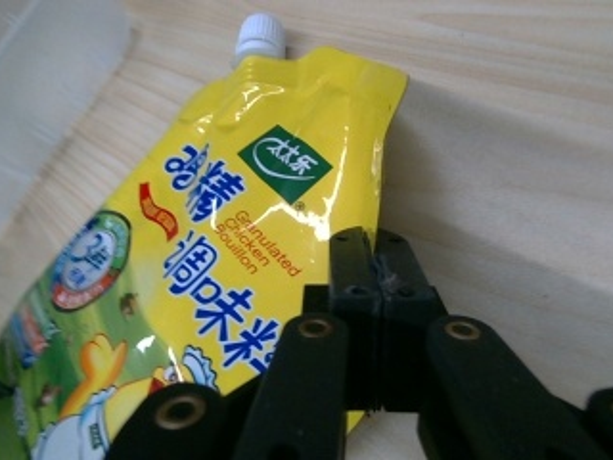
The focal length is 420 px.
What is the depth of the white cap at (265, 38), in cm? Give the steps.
Physical span ~ 1.9 cm
Opposite edges: (238, 38), (284, 38)
Span in pixels = 284 - 238 = 46 px
Depth = focal length * physical span / span in pixels = 420 * 1.9 / 46 = 17.3 cm
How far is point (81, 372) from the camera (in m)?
0.14
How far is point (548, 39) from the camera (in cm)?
13.3
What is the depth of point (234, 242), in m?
0.14
